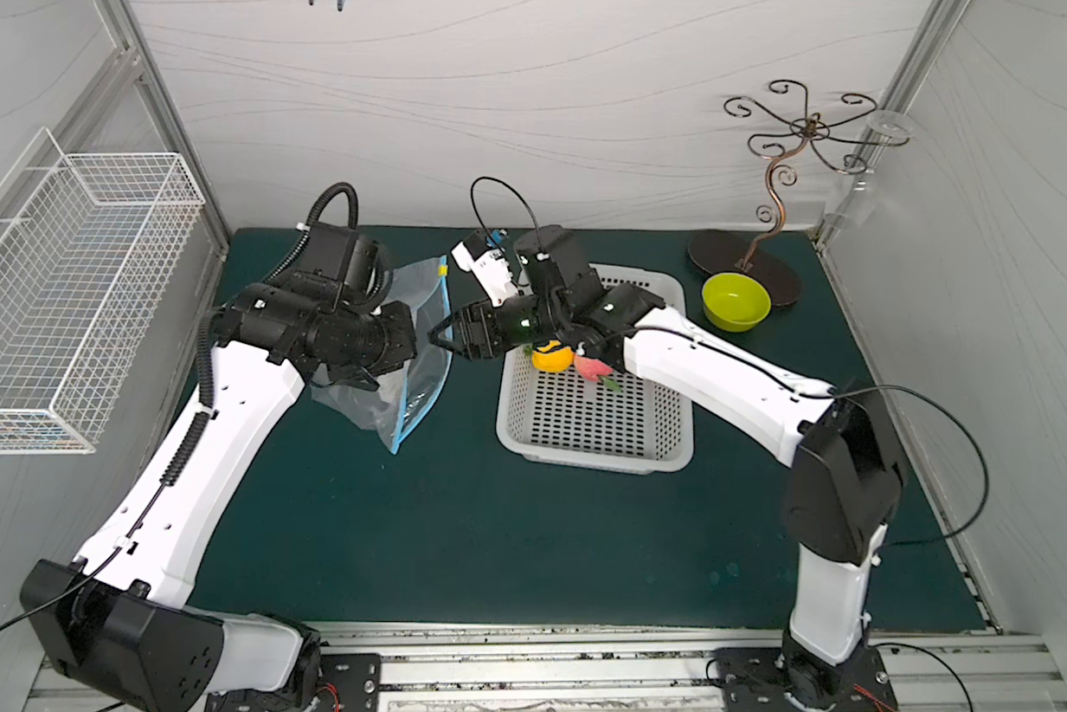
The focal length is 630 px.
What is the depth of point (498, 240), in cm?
73.5
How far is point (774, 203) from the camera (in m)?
1.044
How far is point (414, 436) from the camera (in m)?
0.771
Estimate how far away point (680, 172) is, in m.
1.177
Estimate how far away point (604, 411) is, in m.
0.987
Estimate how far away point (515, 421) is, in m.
0.925
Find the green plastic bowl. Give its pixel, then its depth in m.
(735, 302), 1.118 m
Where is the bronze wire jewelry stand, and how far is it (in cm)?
(712, 254), 118.3 cm
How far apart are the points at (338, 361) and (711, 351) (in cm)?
33.2
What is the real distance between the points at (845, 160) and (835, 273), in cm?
44.6
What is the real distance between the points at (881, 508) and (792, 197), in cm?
64.0
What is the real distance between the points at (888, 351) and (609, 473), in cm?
54.7
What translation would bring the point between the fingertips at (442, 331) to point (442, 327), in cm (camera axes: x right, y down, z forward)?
0.4, -0.7, -4.7
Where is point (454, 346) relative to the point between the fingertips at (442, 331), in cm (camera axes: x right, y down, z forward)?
1.9, 1.5, -5.3
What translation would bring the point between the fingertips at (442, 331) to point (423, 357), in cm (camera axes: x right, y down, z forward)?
-3.0, 3.8, 4.9
